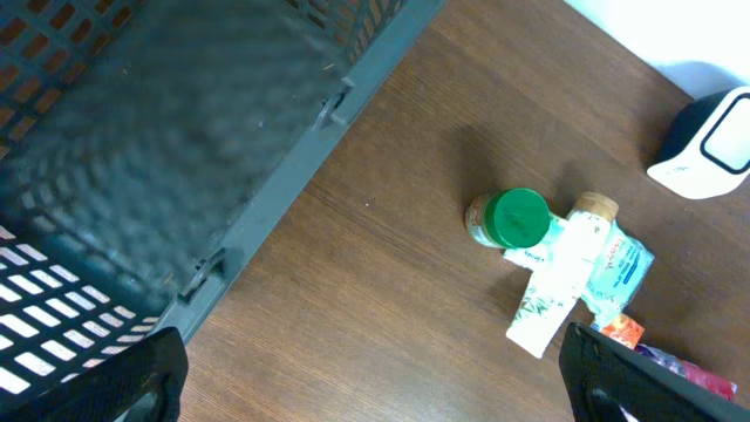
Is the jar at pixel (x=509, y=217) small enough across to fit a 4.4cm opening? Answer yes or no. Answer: No.
